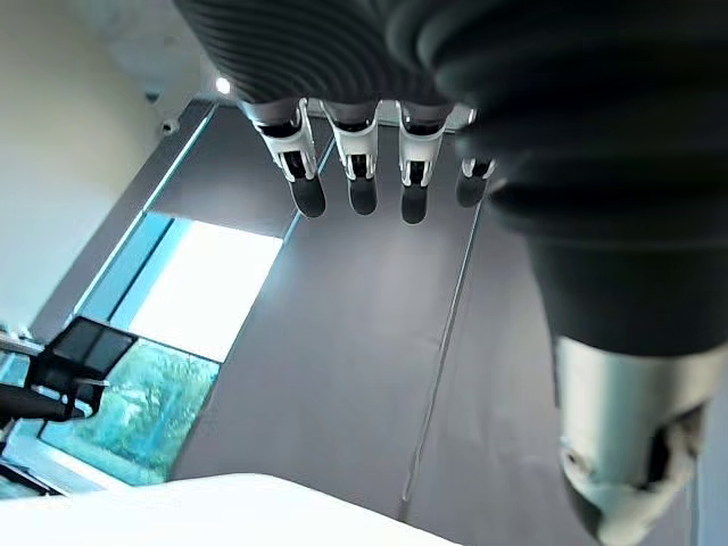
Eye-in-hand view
pixel (x=570, y=233) observed depth (centimetres): 6.1
pixel (x=580, y=509) compared to pixel (x=563, y=164), nearer: pixel (x=563, y=164)
real distance pixel (x=328, y=27) to pixel (x=570, y=233) (centimetres): 6.5
dist pixel (x=580, y=509) to pixel (x=516, y=205) (centimetres): 7.7
distance camera to pixel (x=516, y=205) (centimetres): 6.5
pixel (x=639, y=461) distance from lens (centimetres): 7.2
